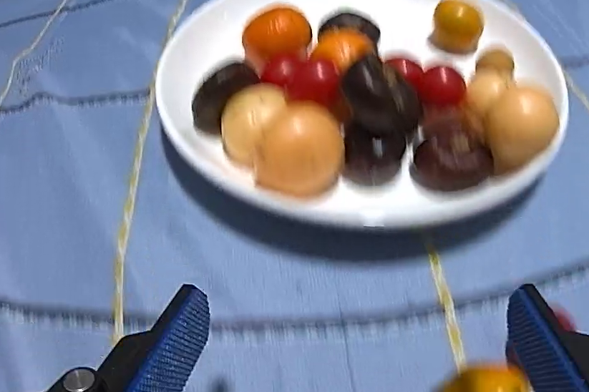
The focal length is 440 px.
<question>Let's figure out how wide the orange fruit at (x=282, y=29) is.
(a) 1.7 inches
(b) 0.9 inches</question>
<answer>a</answer>
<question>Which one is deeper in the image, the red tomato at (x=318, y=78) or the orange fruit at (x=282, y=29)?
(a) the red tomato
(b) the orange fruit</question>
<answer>b</answer>
